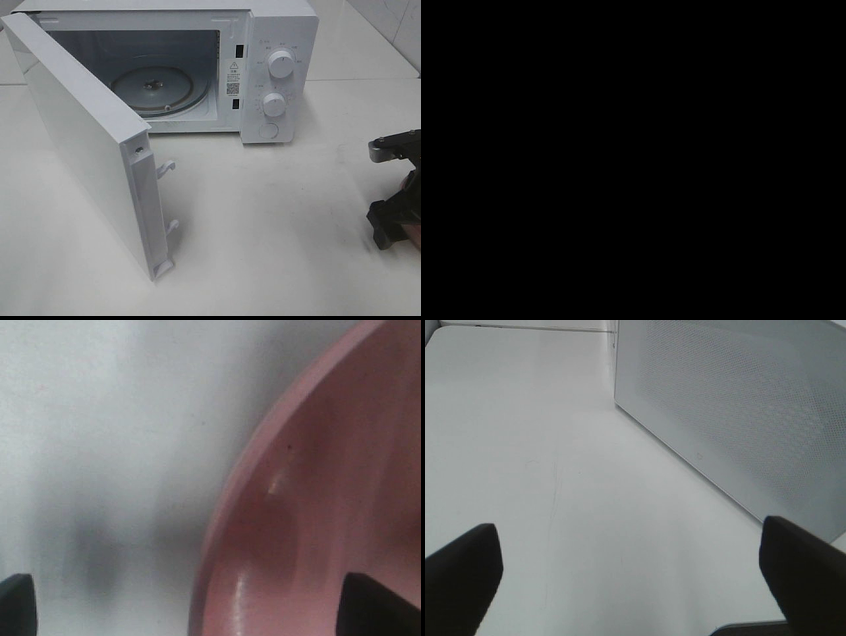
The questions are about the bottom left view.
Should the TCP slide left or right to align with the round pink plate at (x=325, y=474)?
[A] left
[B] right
B
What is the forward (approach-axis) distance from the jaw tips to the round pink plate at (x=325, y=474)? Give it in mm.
17 mm
